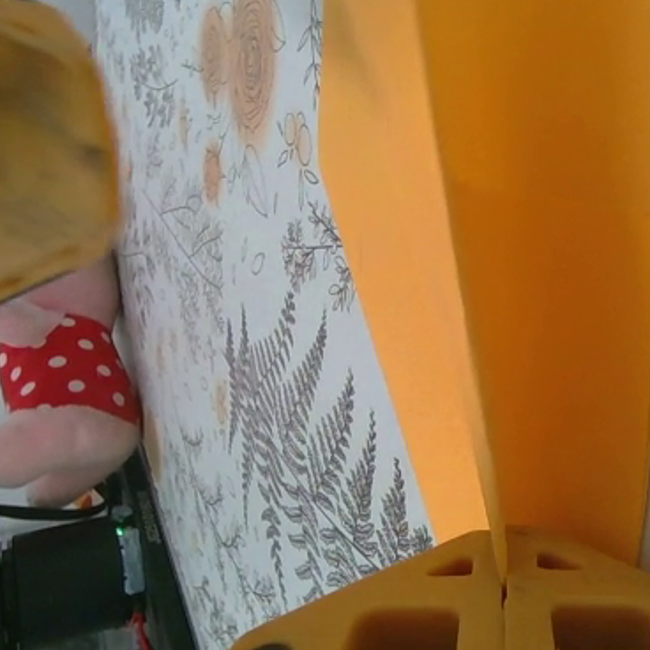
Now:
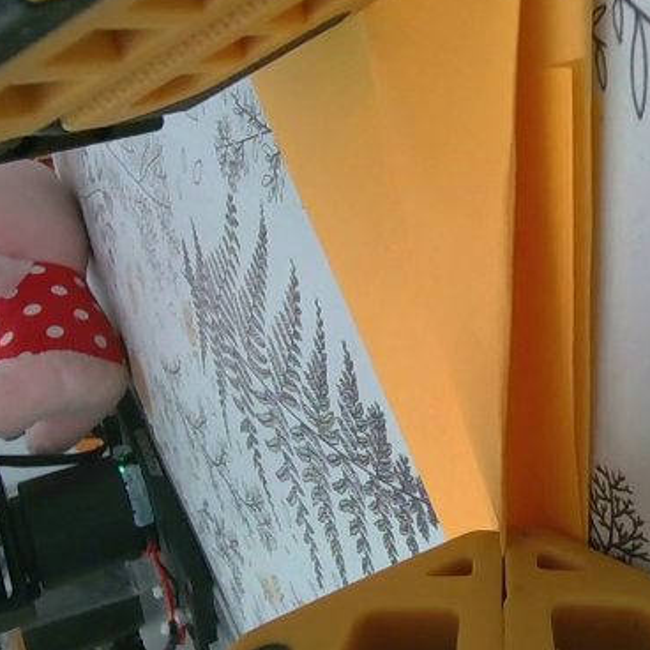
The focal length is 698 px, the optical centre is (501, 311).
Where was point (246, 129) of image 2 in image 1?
[319, 238]
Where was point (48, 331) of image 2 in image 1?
[69, 384]
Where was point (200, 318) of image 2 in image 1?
[234, 400]
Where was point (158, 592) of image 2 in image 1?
out of view
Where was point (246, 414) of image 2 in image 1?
[271, 503]
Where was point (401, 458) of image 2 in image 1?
hidden
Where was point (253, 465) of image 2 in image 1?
[270, 555]
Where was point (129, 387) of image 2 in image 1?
[138, 447]
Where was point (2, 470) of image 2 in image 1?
out of view
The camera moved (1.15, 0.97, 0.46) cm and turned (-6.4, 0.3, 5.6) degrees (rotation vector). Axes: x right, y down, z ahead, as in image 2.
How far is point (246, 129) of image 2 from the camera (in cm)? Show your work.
Same point in image 1: (319, 238)
Lens distortion: small
Without the rotation = (319, 238) rotated by (6.4, -0.3, -5.6) degrees = (302, 177)
Disparity in x = 302 - 246 = 56 px
Pixels from centre = 302 - 501 = -199 px
Depth = (focal length × move right - pixels from centre × move ahead) / disparity = (698 × 1.15 - (-199) × 0.46) / 56 = (802.7 - (-91.54)) / 56 = 894.24 / 56 = 16.0 cm
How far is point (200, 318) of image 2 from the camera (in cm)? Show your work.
Same point in image 1: (234, 400)
Lens distortion: small
Without the rotation = (234, 400) rotated by (6.4, -0.3, -5.6) degrees = (239, 347)
Disparity in x = 239 - 200 = 39 px
Pixels from centre = 239 - 501 = -262 px
Depth = (focal length × move right - pixels from centre × move ahead) / disparity = (698 × 1.15 - (-262) × 0.46) / 39 = (802.7 - (-120.52)) / 39 = 923.22 / 39 = 23.7 cm
